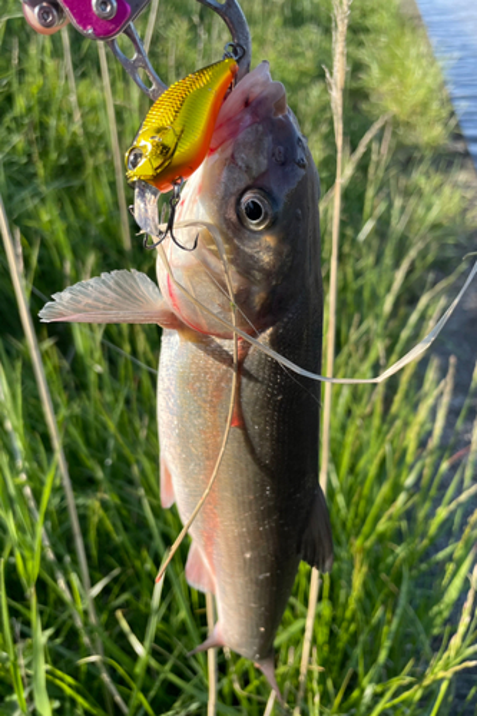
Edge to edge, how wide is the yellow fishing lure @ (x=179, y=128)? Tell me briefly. Best guess: 2.5 centimetres.
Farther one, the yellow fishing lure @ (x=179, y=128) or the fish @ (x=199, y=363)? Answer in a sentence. The farther one is the fish.
